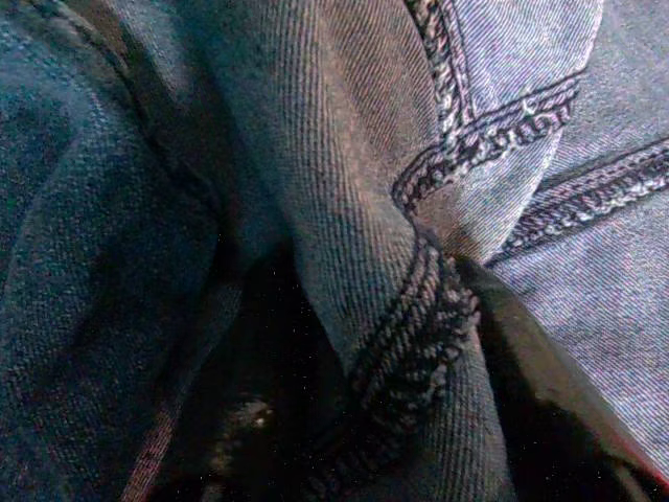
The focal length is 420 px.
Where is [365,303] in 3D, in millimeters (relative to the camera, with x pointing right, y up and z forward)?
(4, -8, 59)

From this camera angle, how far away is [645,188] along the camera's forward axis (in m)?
0.095

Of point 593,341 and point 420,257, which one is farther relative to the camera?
point 593,341

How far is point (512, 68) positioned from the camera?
8.7 centimetres

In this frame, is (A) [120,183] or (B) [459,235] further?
(B) [459,235]

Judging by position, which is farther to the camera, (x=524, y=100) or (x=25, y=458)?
(x=524, y=100)

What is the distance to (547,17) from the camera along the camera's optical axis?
87mm

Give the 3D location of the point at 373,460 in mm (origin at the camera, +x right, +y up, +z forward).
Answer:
(6, -32, 62)

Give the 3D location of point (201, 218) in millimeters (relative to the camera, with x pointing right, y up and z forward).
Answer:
(-25, 5, 80)

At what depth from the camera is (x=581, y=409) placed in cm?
5.6

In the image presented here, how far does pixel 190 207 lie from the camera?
0.079m

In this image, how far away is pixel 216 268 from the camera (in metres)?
0.085

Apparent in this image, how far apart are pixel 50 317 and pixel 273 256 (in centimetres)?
3.7

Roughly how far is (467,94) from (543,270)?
0.042 metres

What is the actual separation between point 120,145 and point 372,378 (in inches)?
2.11

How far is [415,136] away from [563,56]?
3.9 cm

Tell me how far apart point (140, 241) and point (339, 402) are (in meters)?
0.043

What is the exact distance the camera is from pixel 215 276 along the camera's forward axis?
85 millimetres

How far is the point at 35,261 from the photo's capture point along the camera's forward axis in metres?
0.066

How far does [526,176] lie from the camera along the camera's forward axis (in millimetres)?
91
